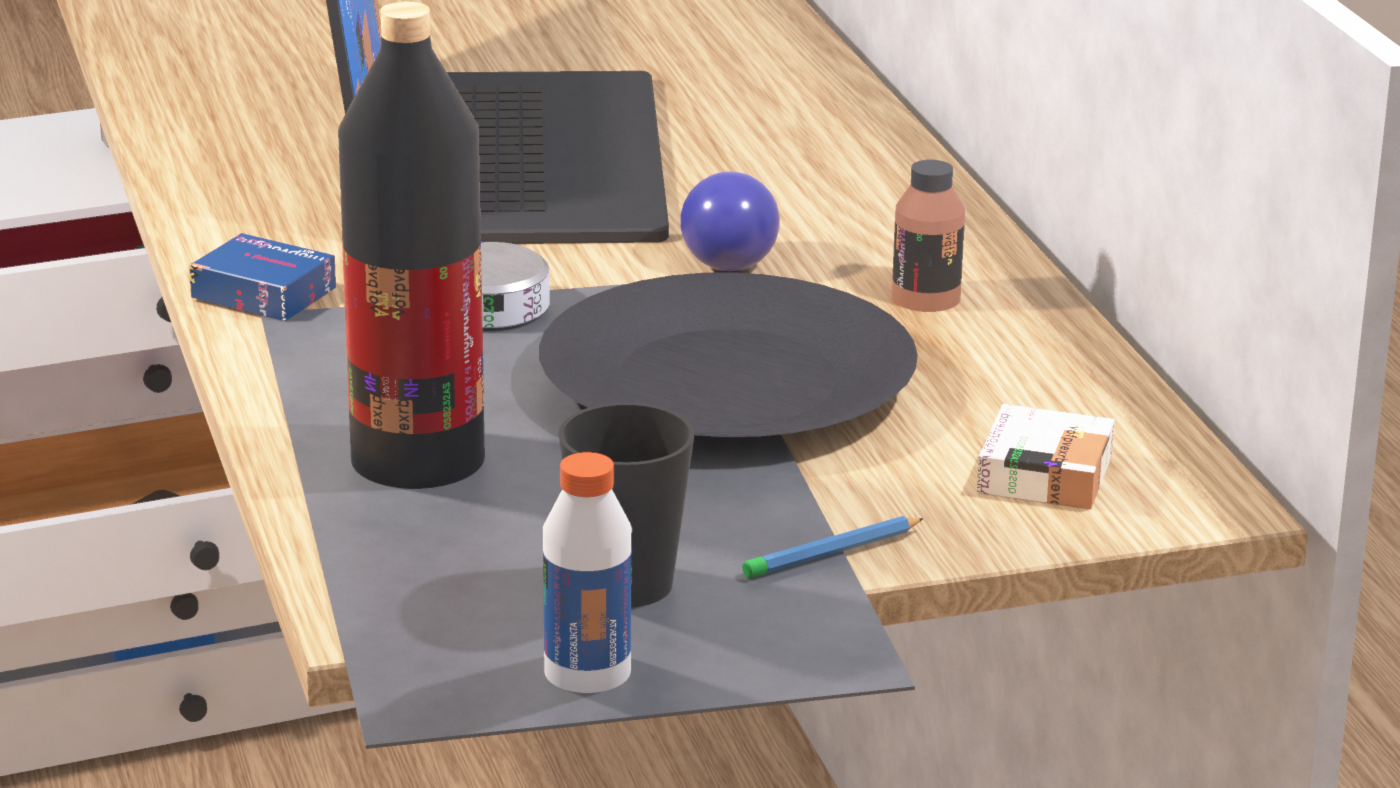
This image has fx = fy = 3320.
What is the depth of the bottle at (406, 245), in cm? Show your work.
True span ≈ 8.7 cm
Opposite edges: (342, 247), (480, 243)
Span in pixels = √((480 − 342)² + (247 − 243)²) = 138 px
Depth = focal length × true span / span in pixels = 3320 × 8.7 / 138 = 209.3 cm
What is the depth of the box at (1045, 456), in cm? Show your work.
True span ≈ 8.0 cm
Opposite edges: (983, 447), (1107, 465)
Span in pixels = √((1107 − 983)² + (465 − 447)²) = 125 px
Depth = focal length × true span / span in pixels = 3320 × 8.0 / 125 = 212.5 cm
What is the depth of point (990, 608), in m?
2.073
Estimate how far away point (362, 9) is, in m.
2.607
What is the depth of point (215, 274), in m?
2.385
